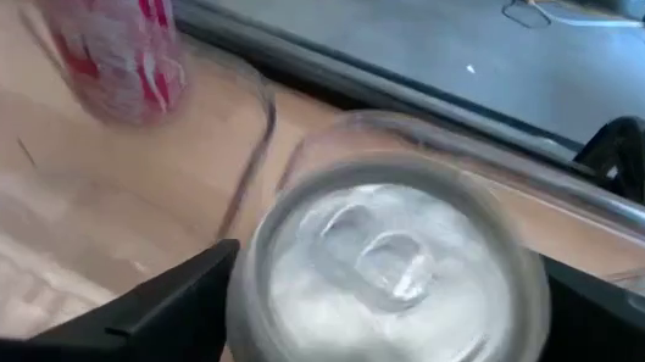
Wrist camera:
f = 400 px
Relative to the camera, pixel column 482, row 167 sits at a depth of 27.5 centimetres.
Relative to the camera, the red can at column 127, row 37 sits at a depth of 21.1 centimetres.
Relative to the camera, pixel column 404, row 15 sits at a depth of 220.3 centimetres.
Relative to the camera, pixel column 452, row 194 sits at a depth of 9.5 centimetres.
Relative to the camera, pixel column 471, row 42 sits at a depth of 213.0 centimetres.
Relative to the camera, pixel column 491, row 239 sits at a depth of 9.0 centimetres.
